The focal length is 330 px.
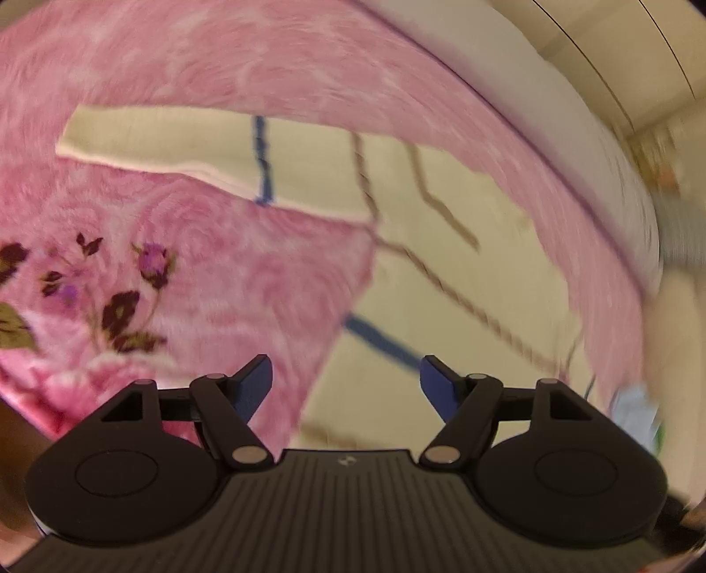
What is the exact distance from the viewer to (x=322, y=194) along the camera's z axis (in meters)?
0.384

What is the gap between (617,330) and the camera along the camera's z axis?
2.399 ft

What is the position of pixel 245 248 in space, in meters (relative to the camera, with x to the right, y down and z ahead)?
(-0.101, -0.032, 0.318)

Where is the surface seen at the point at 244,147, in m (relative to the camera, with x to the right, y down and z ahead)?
(-0.119, -0.155, 0.349)

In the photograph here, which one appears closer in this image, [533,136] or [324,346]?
[324,346]

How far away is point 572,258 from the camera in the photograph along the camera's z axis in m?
0.669

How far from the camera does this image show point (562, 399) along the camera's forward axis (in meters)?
0.076

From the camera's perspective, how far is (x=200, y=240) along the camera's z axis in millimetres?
296

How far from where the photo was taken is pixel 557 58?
1314 mm

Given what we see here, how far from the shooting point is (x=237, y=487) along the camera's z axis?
5.0 centimetres

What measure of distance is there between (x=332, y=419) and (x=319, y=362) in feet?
0.191

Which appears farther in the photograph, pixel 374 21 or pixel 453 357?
pixel 374 21

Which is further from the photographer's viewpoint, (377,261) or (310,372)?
(377,261)

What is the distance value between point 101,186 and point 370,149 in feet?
1.150

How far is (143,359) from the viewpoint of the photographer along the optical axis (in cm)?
23.7

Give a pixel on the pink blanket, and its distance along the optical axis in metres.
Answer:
(220, 66), 0.365 metres

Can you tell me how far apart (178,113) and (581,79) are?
2.180 metres

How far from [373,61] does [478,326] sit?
0.500 m
